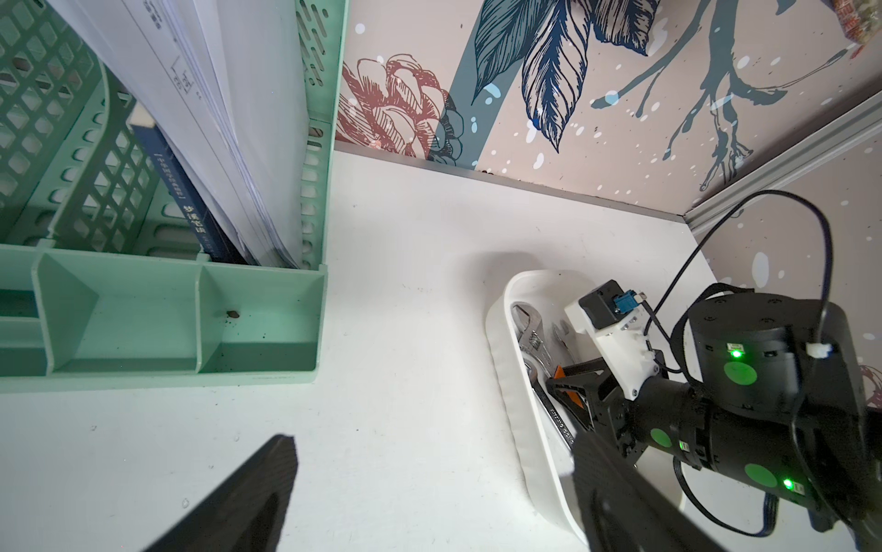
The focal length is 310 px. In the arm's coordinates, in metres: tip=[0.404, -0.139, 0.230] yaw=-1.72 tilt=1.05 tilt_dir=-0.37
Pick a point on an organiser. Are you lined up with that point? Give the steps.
Organiser: at (121, 309)
Going straight down, the gripper lands at: (343, 460)
Offset right in the image ≈ -0.186 m
Offset up in the image ≈ 0.093 m
Image right, in the arm's axes = (cos(yaw), sin(yaw)) = (cos(-1.72), sin(-1.72)) = (-0.149, -0.989)
Image up, in the arm's axes = (-sin(yaw), cos(yaw)) = (0.989, -0.149)
Move = offset right · image right + offset up · image up = -0.186 · (-0.149, -0.989) + 0.093 · (0.989, -0.149) = (0.120, 0.170) m
Goal = tip + move = (0.404, -0.139) + (0.120, 0.170) = (0.524, 0.031) m
Distance to move = √(0.120² + 0.170²) = 0.208 m
Lined up (within 0.02 m)? 0.208 ≥ 0.02, so no
